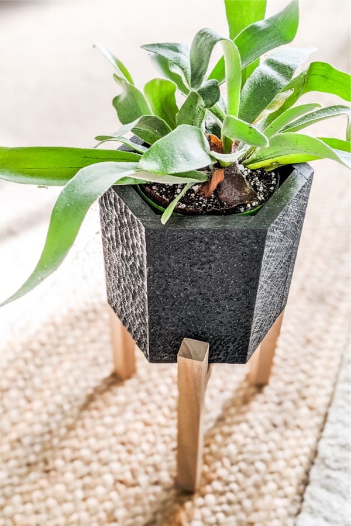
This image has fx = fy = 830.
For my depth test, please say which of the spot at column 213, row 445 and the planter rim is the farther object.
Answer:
Looks like the spot at column 213, row 445.
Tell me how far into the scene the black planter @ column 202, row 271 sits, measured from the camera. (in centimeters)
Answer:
It's about 78.3 cm away.
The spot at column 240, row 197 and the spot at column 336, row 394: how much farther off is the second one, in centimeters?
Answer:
That's about 28.7 cm.
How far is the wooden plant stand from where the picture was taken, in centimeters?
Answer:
It's about 86.4 cm away.
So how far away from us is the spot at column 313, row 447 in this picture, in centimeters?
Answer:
Its depth is about 102.7 cm.
